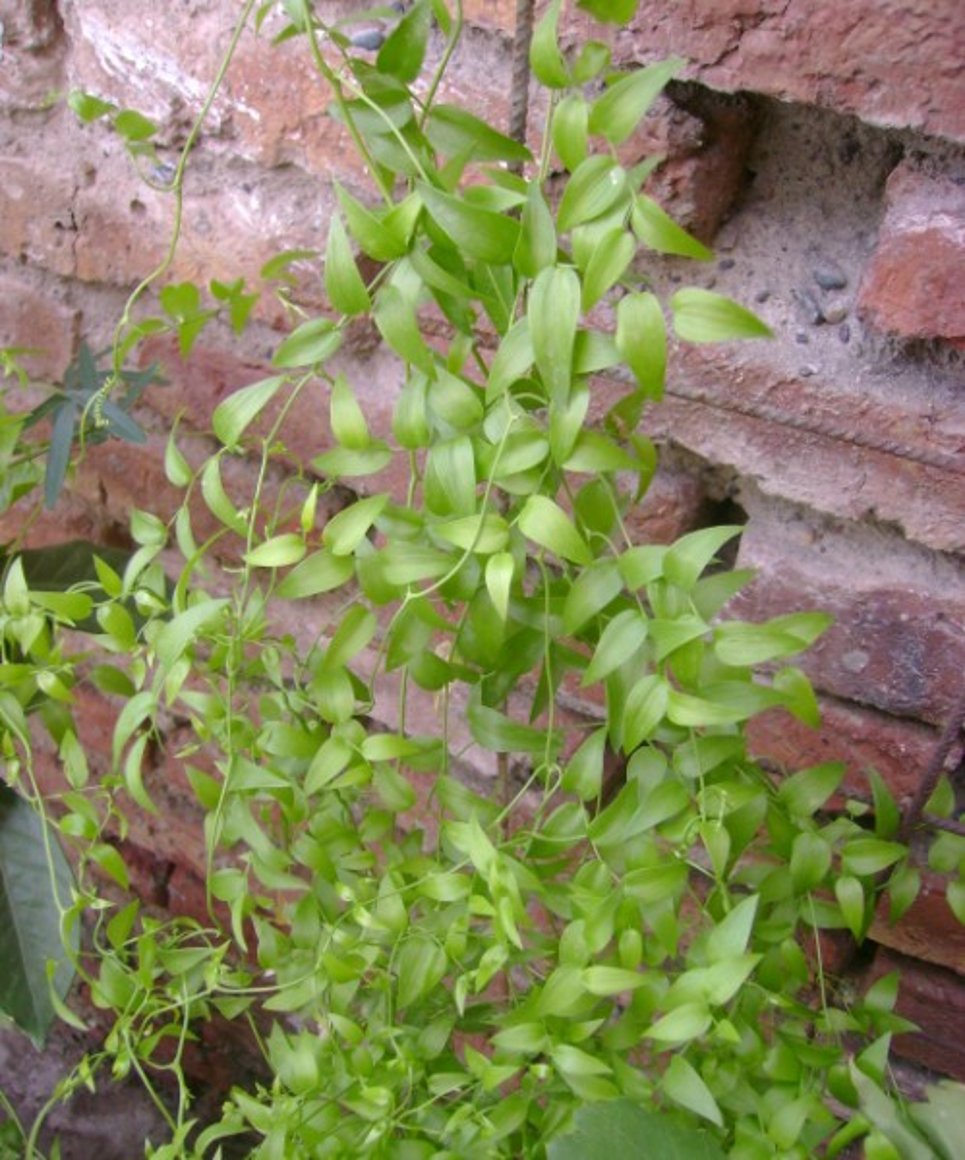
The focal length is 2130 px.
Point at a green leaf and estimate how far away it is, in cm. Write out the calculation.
Position in the image: (555, 327)
Edges: (555, 267), (555, 405)
Apparent span = 405 - 267 = 138 px
True span ≈ 4.5 cm
Distance = focal length × true span / apparent span = 2130 × 4.5 / 138 = 69.5 cm
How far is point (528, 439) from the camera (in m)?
0.72
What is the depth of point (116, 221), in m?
1.03
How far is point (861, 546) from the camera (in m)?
0.87
